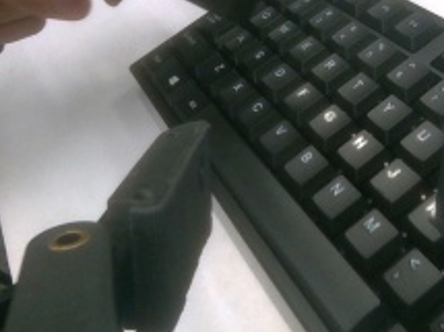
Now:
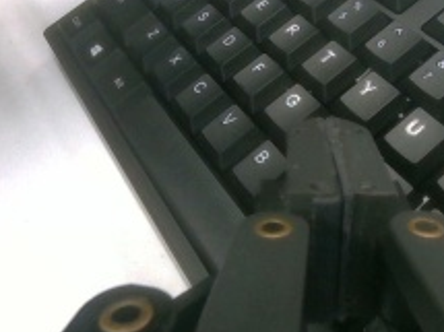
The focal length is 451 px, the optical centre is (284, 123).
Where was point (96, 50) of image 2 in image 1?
[173, 80]
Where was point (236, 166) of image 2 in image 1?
[286, 164]
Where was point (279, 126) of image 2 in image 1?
[320, 135]
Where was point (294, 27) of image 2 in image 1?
[331, 63]
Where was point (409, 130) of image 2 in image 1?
[420, 137]
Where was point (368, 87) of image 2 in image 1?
[388, 106]
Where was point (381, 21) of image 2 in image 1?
[398, 58]
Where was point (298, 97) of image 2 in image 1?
[334, 114]
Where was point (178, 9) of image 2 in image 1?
[239, 49]
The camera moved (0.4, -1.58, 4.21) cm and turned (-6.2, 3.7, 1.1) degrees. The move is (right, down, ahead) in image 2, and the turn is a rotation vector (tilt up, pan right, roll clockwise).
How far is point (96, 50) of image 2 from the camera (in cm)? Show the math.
In image 1: (173, 80)
Lens distortion: small
Without the rotation = (173, 80) rotated by (6.2, -3.7, -1.1) degrees = (138, 31)
Disparity in x = 138 − 96 = 42 px
Pixels from centre = 138 − 284 = -146 px
Depth = (focal length × move right − pixels from centre × move ahead) ÷ disparity = (451 × 0.4 − (-146) × 4.21) ÷ 42 = (180.4 − (-614.66)) ÷ 42 = 795.06 ÷ 42 = 18.9 cm
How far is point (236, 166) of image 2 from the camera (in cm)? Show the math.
In image 1: (286, 164)
Lens distortion: small
Without the rotation = (286, 164) rotated by (6.2, -3.7, -1.1) degrees = (257, 115)
Disparity in y = 115 − 166 = -51 px
Pixels from centre = 115 − 123 = -8 px
Depth = (focal length × move down − pixels from centre × move ahead) ÷ disparity = (451 × (-1.58) − (-8) × 4.21) ÷ (-51) = (-712.58 − (-33.68)) ÷ (-51) = -678.9 ÷ (-51) = 13.3 cm
